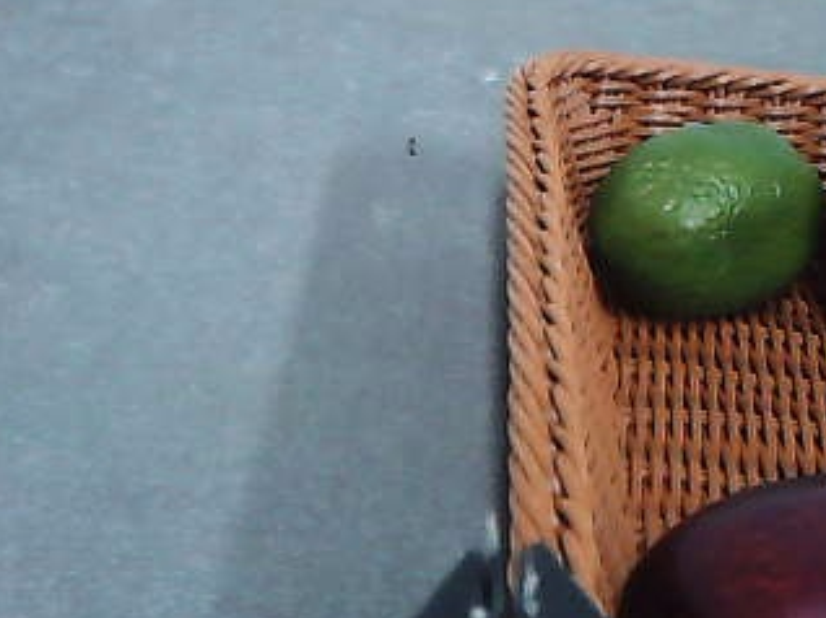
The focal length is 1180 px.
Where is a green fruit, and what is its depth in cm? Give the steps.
Location: (707, 211)
Edges: (589, 230), (822, 209)
Size in pixels = √((822 − 589)² + (230 − 209)²) = 234 px
Actual size ≈ 7.2 cm
Depth = focal length × actual size / size in pixels = 1180 × 7.2 / 234 = 36.3 cm
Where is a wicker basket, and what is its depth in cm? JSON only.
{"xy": [637, 416], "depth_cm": 32.5}
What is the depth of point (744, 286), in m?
0.35
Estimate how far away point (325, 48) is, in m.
0.55
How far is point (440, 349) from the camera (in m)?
0.36
